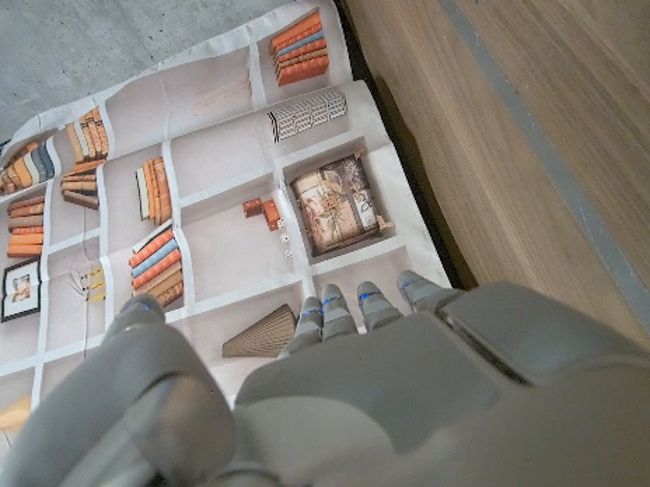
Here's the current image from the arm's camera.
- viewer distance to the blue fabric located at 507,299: no blue fabric in this image
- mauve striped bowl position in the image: not found
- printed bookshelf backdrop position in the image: 196,234
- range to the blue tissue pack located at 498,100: not in the image
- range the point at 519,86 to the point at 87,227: 0.686 meters
